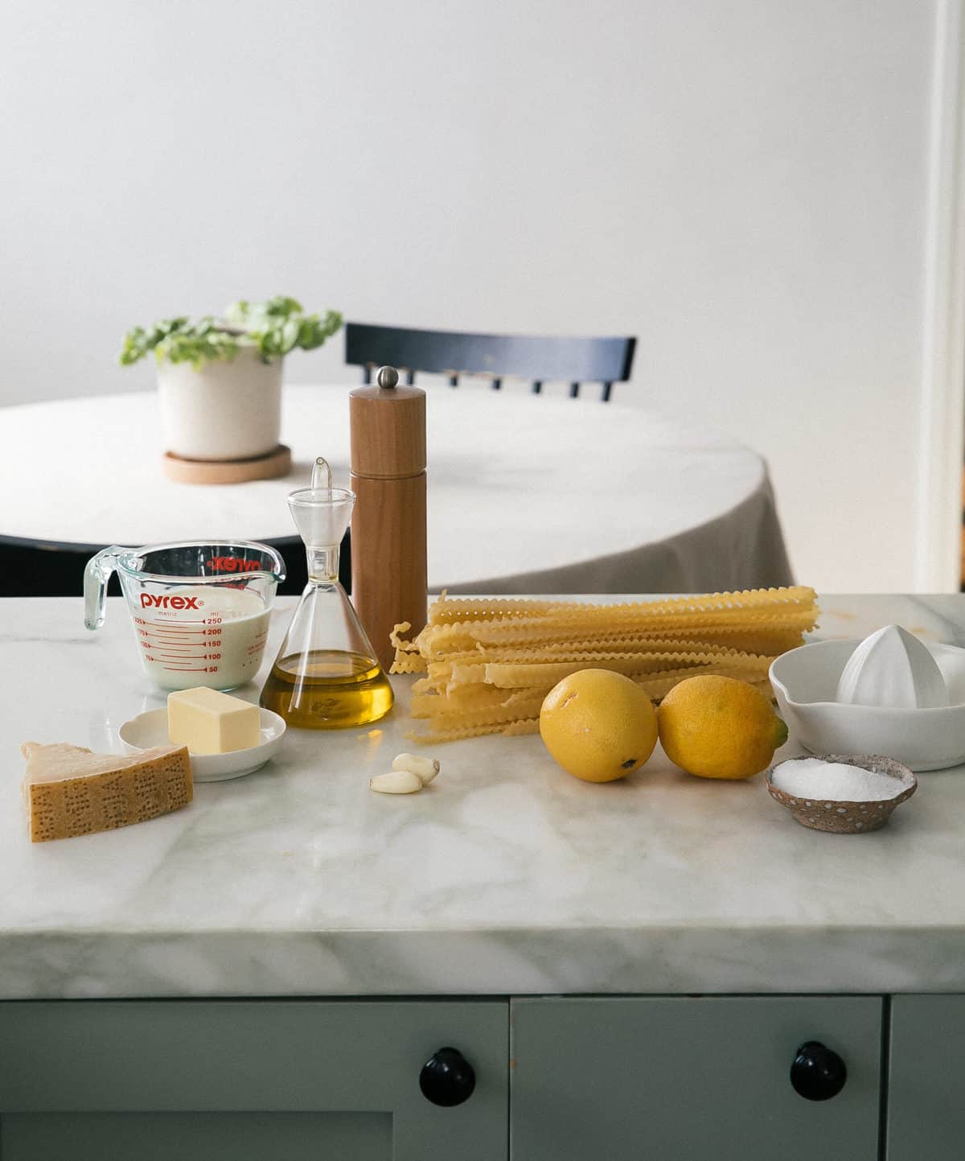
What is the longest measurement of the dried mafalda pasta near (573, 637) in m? 0.3m
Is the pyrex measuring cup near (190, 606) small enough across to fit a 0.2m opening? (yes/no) yes
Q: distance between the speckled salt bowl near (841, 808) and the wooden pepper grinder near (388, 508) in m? 0.4m
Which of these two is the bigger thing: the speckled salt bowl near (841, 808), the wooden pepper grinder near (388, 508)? the wooden pepper grinder
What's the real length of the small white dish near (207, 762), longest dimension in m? 0.1m
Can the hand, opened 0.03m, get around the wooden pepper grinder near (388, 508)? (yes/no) no
